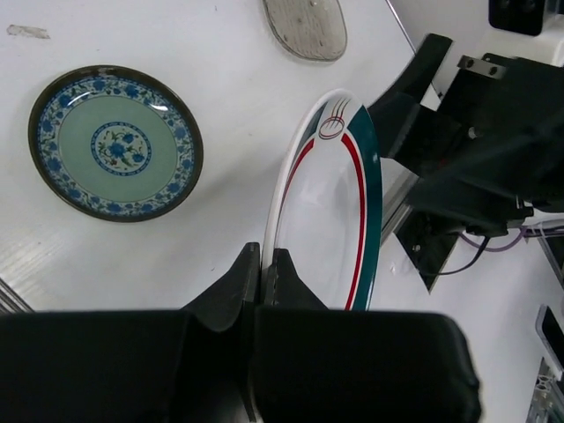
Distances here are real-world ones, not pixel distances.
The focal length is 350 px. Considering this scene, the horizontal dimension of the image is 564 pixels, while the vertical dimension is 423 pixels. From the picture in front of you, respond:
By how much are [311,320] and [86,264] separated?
32.4 centimetres

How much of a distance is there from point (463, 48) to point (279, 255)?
71.3cm

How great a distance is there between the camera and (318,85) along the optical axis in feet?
1.62

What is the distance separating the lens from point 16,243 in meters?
0.28

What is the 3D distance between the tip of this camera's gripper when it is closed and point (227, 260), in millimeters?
237

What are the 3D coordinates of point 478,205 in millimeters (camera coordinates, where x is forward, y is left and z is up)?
(223, -128, 6)

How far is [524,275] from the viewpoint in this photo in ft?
2.46

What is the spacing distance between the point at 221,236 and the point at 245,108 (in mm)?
159

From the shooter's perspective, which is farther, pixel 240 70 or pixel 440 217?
pixel 440 217

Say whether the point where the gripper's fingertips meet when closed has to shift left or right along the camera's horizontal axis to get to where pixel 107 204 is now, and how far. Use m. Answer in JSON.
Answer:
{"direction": "left", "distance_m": 0.152}

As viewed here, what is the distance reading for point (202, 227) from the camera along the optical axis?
1.205 ft

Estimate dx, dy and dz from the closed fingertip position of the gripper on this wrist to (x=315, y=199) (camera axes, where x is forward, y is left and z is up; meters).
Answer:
(0.054, -0.026, 0.025)

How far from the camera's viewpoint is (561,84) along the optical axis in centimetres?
19.8

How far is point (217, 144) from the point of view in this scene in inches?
15.38

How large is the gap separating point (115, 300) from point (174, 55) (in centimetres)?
26.4

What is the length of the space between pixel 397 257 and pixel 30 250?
454mm

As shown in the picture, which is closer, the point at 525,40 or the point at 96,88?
the point at 525,40

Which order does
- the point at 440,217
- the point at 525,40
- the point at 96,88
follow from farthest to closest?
the point at 440,217 > the point at 96,88 > the point at 525,40

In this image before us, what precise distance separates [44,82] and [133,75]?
0.250ft

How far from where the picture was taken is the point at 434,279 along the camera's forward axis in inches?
22.52

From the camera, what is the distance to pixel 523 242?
2.527 feet

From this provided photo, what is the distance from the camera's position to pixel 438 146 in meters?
0.27

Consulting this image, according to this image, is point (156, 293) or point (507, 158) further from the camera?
point (156, 293)

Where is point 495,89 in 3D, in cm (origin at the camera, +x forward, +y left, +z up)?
(23.2, -14.5, 8.5)

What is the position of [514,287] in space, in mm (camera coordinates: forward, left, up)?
(715, -485, -153)

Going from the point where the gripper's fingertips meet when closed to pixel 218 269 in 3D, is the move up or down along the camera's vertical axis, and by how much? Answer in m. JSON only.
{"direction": "down", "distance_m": 0.042}

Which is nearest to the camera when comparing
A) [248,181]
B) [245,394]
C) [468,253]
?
[245,394]
